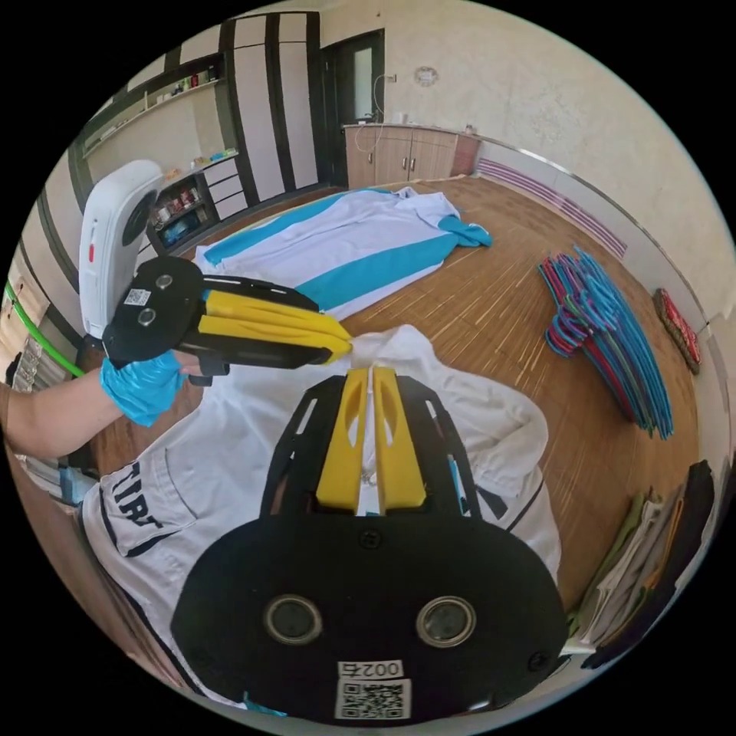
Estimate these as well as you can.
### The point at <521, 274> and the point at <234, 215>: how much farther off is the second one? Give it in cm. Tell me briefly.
150.8 centimeters more distance.

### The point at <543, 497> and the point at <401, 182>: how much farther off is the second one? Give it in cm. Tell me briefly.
72.4 centimeters more distance.

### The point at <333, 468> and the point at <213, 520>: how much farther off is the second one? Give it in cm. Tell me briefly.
13.2 centimeters more distance.

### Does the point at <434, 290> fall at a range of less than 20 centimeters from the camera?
No

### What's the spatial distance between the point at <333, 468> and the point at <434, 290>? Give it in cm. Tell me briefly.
About 44.1 centimeters, straight-line.

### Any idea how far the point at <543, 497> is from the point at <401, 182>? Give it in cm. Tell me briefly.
About 146.5 centimeters.

